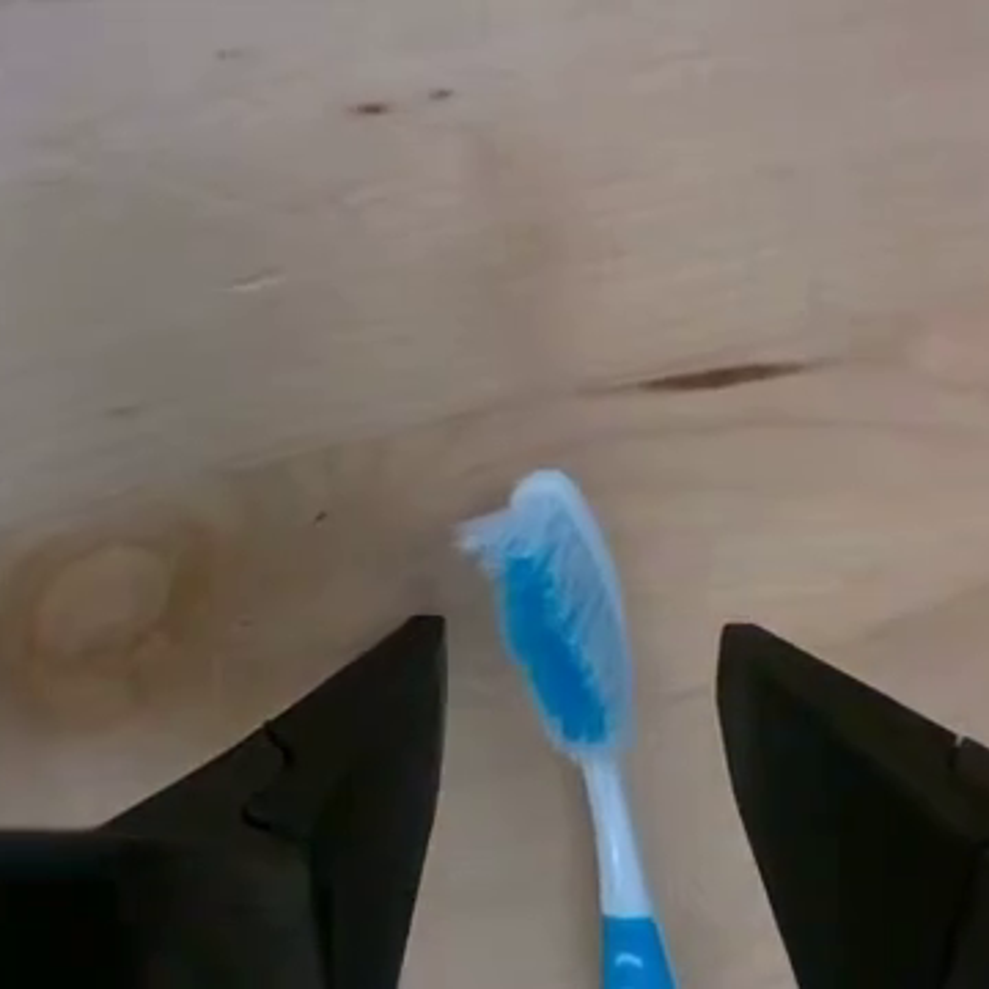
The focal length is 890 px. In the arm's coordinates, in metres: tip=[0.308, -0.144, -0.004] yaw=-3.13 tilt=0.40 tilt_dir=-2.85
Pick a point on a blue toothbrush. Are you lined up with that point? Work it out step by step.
Blue toothbrush: at (539, 550)
Where the gripper would land: (579, 658)
Gap right in the image: about -0.005 m
Gap up in the image: about 0.015 m
Image right, in the arm's axes = (cos(yaw), sin(yaw)) = (cos(-3.13), sin(-3.13)) = (-1.000, -0.012)
Image up, in the arm's axes = (-sin(yaw), cos(yaw)) = (0.012, -1.000)
Move = gap right * image right + gap up * image up = -0.005 * (-1.000, -0.012) + 0.015 * (0.012, -1.000) = (0.005, -0.015) m
New position = tip + move = (0.308, -0.144) + (0.005, -0.015) = (0.313, -0.159) m
Length of the move = sqrt(0.005^2 + (-0.015)^2) = 0.016 m
Lined up (within 0.02 m)? 0.016 < 0.02, so yes
